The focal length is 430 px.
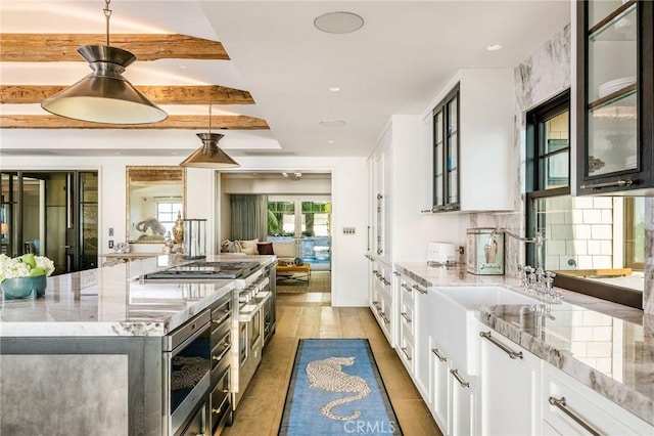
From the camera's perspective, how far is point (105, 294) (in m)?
2.10

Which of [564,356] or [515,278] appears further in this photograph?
[515,278]

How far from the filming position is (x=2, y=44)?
2992 millimetres

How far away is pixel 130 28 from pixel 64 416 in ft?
8.25

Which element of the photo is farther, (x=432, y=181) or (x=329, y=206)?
(x=329, y=206)

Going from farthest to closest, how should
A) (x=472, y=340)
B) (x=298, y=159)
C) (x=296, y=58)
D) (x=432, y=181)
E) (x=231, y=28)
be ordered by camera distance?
1. (x=298, y=159)
2. (x=432, y=181)
3. (x=296, y=58)
4. (x=231, y=28)
5. (x=472, y=340)

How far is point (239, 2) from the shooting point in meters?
2.02

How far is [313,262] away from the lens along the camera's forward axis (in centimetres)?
1177

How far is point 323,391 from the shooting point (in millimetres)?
3242

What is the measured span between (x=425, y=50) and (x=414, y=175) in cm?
165

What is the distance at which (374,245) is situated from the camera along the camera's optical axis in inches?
223

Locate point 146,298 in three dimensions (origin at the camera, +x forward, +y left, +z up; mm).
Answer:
(2002, 844, -375)

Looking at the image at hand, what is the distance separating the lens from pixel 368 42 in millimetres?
2471

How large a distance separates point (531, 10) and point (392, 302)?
2708mm

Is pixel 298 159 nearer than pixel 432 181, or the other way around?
pixel 432 181

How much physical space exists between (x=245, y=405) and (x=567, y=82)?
2895mm

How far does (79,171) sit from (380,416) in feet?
20.5

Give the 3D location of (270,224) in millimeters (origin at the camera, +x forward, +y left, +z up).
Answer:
(12047, 1597, -187)

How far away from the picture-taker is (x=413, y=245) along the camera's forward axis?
163 inches

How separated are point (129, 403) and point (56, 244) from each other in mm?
6547

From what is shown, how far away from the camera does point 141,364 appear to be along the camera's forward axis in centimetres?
156

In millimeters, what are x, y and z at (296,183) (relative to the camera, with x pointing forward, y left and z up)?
(11242, 792, 900)

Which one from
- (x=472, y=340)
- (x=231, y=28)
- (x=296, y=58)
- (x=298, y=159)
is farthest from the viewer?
(x=298, y=159)
